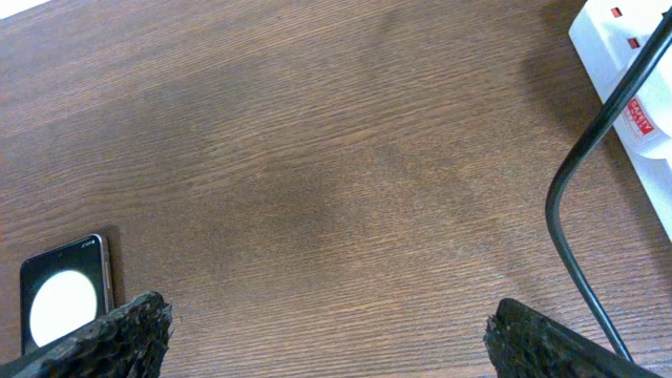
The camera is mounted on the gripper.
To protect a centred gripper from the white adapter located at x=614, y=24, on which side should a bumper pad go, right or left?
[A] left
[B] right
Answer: B
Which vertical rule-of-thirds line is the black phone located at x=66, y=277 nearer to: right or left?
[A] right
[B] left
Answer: B
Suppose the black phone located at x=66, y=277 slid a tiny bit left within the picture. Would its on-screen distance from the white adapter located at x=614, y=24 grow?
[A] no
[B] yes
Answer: B
